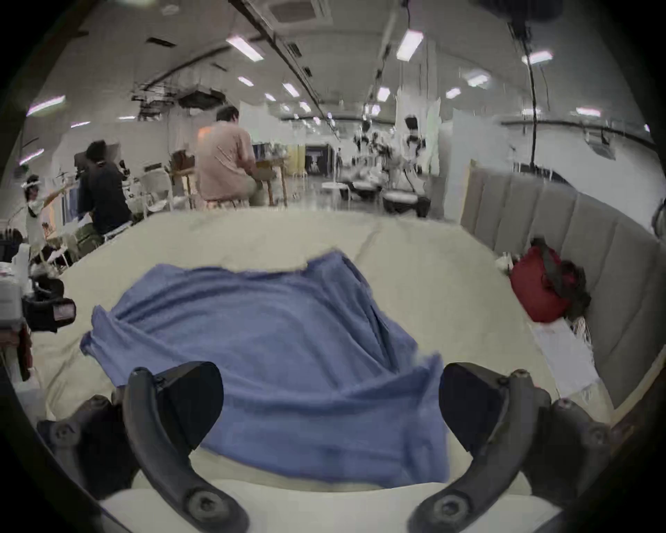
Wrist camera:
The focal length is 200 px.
point column 330, row 429 or point column 305, row 311 in front ... Point column 330, row 429.
point column 307, row 374 or point column 287, row 121 in front ... Point column 307, row 374.
point column 375, row 108 or point column 458, row 117 in front ... Point column 458, row 117.
point column 315, row 426 distance to camera ... 17.5cm.
